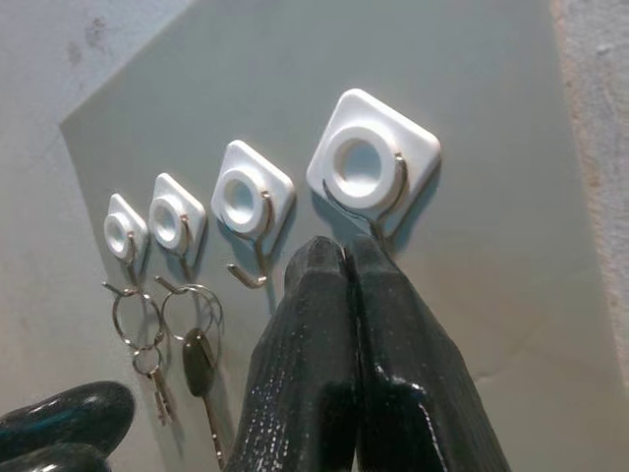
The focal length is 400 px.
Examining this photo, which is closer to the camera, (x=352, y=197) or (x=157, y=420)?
(x=352, y=197)

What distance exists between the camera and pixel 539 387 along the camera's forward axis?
0.125 metres

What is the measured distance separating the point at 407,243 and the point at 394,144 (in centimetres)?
3.5

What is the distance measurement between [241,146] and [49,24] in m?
0.203

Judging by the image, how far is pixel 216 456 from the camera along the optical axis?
259 millimetres

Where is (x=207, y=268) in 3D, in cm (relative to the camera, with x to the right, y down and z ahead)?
(-5.9, 2.1, 22.5)

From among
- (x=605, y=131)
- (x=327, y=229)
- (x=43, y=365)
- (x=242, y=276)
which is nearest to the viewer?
(x=605, y=131)

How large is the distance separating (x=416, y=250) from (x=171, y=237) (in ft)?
0.470

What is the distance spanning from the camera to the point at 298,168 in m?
0.166

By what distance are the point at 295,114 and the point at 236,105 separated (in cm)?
3.6

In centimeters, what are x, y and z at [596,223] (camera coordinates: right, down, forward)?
(7.9, -0.2, 10.9)

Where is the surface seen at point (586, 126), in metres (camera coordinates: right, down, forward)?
(0.074, -0.028, 0.106)

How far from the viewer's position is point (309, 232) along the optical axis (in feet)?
0.562

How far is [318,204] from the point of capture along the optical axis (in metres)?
0.165

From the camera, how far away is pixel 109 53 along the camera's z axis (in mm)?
236

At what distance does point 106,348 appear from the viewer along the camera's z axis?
344 millimetres

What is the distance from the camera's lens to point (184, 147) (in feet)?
0.700

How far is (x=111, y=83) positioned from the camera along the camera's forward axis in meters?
0.241

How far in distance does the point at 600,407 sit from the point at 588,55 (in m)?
0.100

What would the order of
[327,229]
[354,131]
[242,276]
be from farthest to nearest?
[242,276] → [327,229] → [354,131]

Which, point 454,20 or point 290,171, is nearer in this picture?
point 454,20

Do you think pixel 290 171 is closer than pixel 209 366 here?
Yes

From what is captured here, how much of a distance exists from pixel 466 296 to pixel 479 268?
11mm
